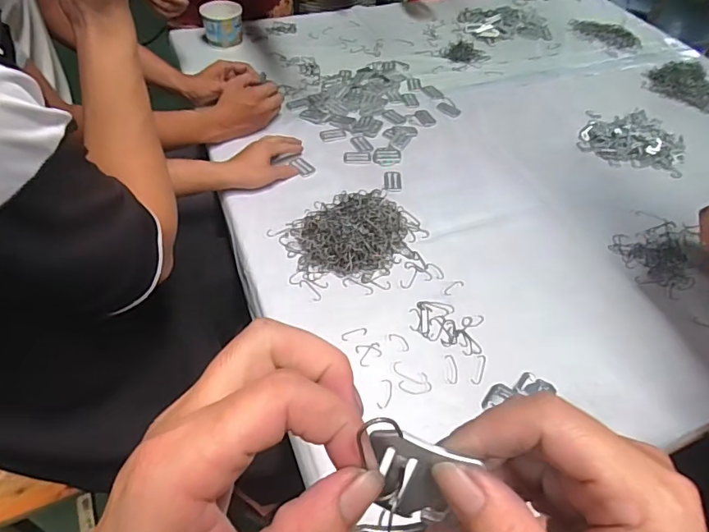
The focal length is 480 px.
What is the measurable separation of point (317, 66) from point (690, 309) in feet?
2.815

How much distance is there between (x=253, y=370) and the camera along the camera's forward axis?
156mm

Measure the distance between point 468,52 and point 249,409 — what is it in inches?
45.60

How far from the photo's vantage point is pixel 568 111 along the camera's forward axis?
38.89 inches

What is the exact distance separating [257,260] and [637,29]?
3.992ft

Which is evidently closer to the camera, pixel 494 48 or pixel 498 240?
pixel 498 240

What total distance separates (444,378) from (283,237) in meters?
0.315

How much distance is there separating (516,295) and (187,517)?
0.612 metres

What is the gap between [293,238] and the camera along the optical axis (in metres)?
0.721

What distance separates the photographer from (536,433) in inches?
5.76

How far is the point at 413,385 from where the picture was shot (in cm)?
57.5

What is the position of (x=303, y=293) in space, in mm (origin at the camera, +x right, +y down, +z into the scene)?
(-70, 37, 656)

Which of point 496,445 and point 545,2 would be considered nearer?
point 496,445

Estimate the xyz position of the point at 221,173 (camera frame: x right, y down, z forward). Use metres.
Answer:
(-0.211, -0.147, 0.764)

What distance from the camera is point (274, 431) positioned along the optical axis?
14.1cm

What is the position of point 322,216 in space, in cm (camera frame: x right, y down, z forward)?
(-4.6, -7.3, 70.7)

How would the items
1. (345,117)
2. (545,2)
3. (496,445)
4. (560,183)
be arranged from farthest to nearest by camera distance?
(545,2) > (345,117) > (560,183) > (496,445)

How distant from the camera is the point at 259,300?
2.131 feet

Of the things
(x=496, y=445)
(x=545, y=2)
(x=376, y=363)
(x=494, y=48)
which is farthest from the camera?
(x=545, y=2)

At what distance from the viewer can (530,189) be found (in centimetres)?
80.4

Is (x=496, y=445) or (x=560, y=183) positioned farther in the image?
(x=560, y=183)

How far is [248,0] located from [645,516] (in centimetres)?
134.3

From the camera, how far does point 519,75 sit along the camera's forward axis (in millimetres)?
1085
